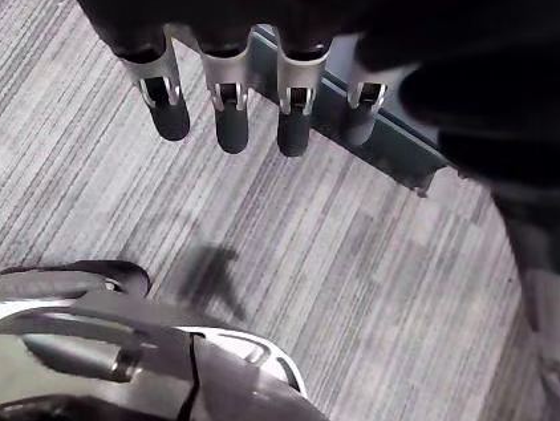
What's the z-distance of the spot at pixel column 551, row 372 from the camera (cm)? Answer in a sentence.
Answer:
The spot at pixel column 551, row 372 is at a depth of 9.2 centimetres.
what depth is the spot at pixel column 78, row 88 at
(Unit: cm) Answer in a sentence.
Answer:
In camera coordinates, the spot at pixel column 78, row 88 has a depth of 56.7 centimetres.
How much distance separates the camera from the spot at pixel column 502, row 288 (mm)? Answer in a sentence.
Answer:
The distance from the camera to the spot at pixel column 502, row 288 is 684 millimetres.
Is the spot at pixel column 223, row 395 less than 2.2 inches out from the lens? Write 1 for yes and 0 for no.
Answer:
0
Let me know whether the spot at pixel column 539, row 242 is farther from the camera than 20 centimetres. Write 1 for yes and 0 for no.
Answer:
0
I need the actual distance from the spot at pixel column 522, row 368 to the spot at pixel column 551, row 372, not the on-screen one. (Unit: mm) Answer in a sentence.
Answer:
Going straight from the spot at pixel column 522, row 368 to the spot at pixel column 551, row 372 covers 717 millimetres.
